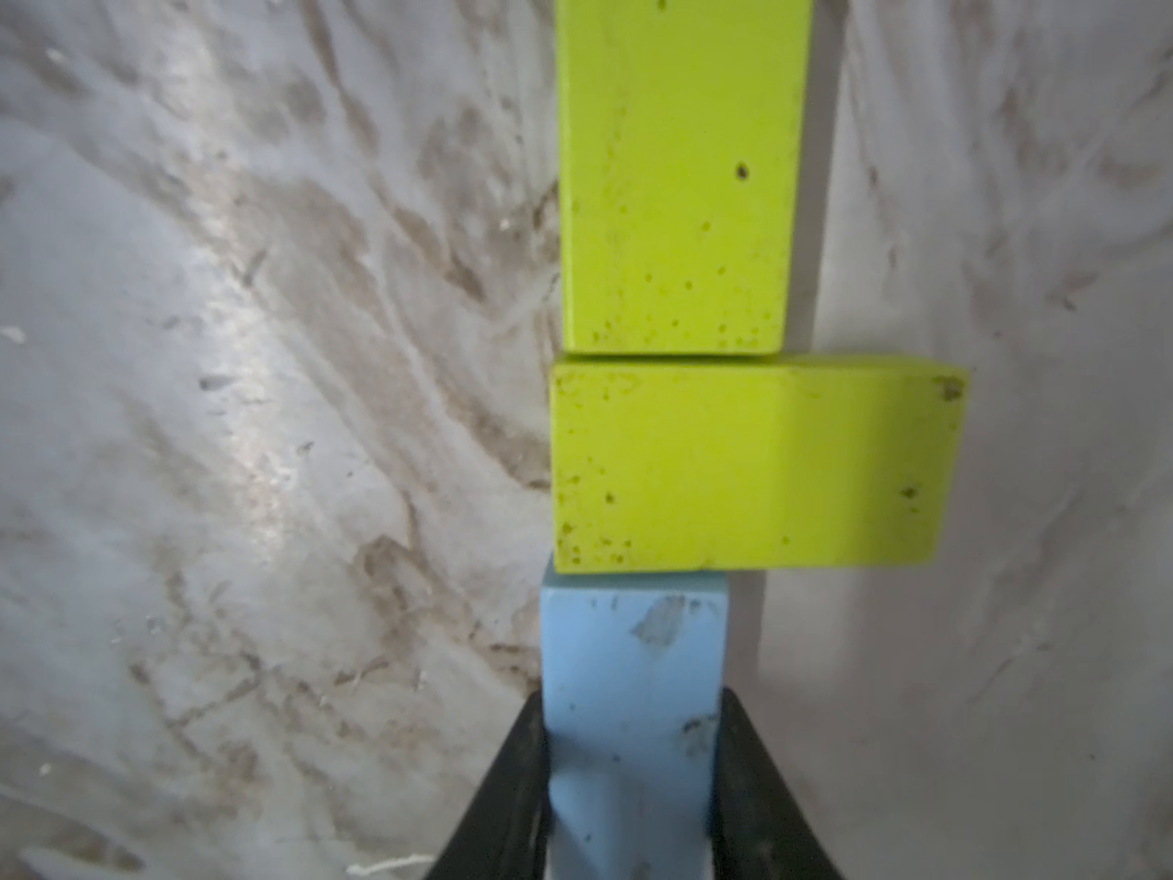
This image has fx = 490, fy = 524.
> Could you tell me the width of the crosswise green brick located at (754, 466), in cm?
About 3.0 cm.
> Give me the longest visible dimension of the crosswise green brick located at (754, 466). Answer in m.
About 0.059 m.
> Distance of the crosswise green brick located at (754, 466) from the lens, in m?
About 0.071 m.
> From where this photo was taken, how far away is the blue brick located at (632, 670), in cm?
About 7.6 cm.
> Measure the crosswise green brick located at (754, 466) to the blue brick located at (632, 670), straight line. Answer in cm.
About 3.5 cm.
